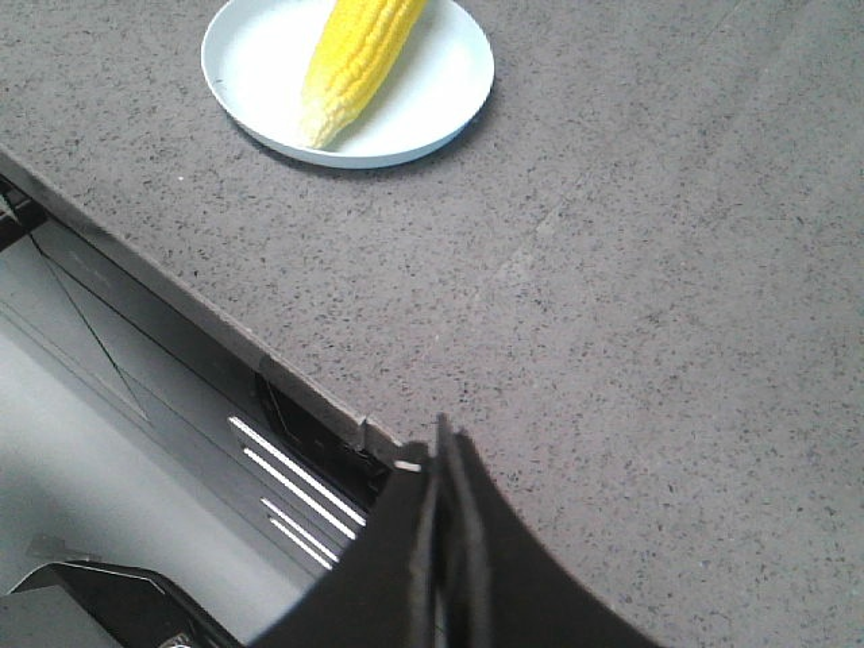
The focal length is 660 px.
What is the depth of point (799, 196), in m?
0.426
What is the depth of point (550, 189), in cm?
40.8
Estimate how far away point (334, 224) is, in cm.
37.7
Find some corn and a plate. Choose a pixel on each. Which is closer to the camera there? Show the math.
Corn: at (365, 37), depth ≈ 39.4 cm
Plate: at (259, 41), depth ≈ 44.6 cm
Comparison: 39.4 < 44.6
Answer: corn
